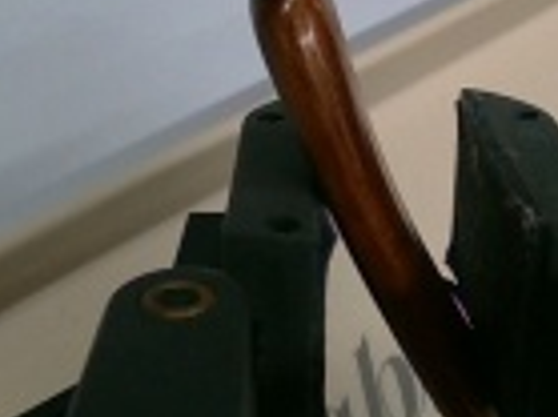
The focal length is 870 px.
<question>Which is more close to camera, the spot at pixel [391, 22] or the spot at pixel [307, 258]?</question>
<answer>spot at pixel [307, 258]</answer>
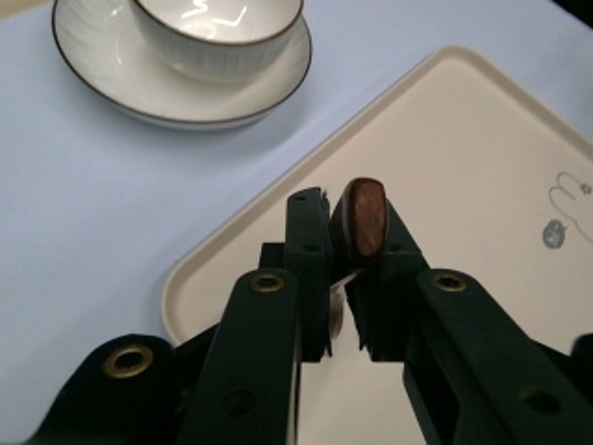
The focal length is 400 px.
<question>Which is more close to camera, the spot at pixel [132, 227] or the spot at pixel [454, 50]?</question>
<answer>spot at pixel [132, 227]</answer>
